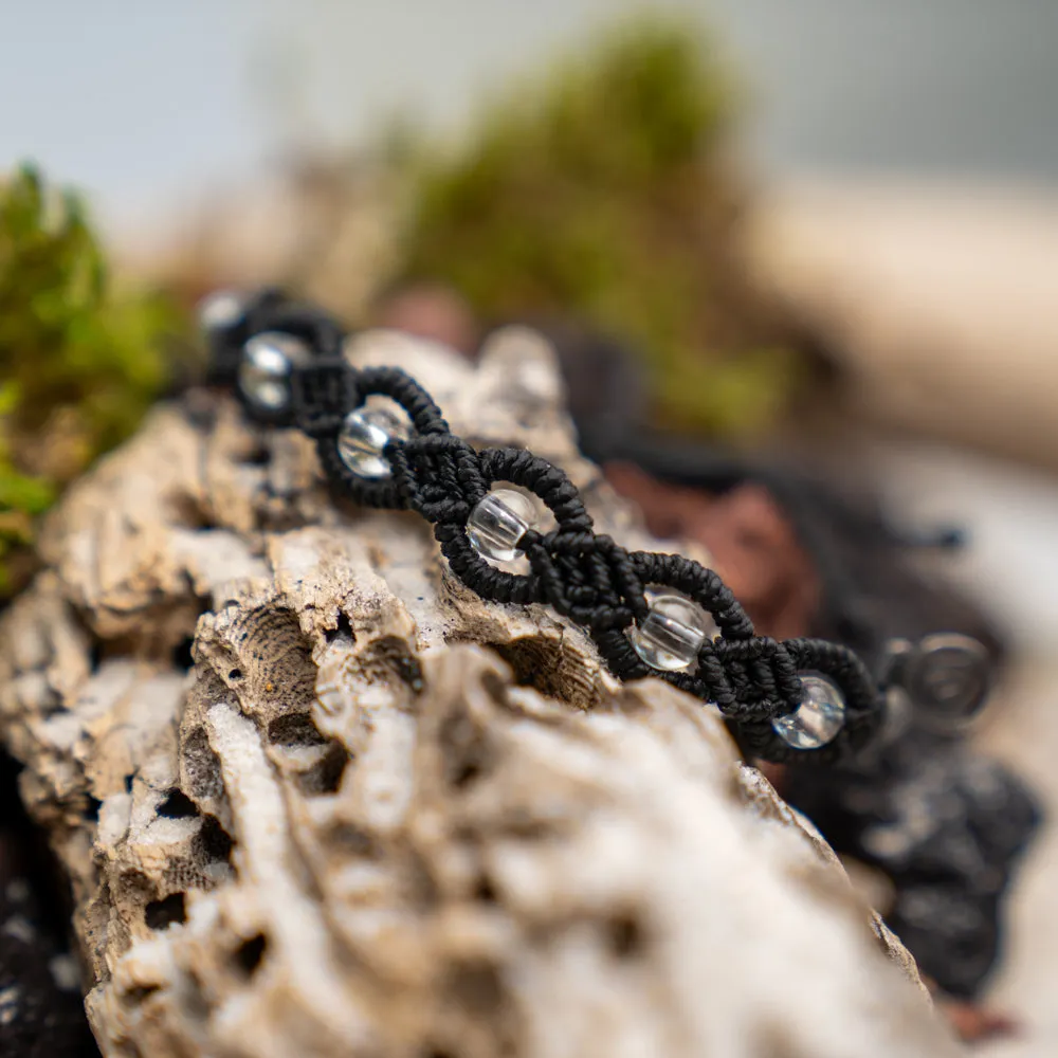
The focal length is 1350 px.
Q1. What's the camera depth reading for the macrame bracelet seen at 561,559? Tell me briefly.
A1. The depth is 0.105 m.

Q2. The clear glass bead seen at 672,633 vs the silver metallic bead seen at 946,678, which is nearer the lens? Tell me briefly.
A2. the clear glass bead

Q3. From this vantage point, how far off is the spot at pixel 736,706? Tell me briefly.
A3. I'd say 0.107 m.

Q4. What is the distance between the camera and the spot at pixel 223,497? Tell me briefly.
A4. Its depth is about 0.122 m.

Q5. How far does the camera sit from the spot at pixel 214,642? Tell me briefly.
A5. 0.105 m from the camera.

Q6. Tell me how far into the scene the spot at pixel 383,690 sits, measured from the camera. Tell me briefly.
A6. 0.100 m.

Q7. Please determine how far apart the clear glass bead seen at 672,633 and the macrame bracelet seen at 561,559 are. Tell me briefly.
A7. I'd say 0.010 m.

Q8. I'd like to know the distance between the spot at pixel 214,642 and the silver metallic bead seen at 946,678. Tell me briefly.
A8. Around 0.067 m, point to point.

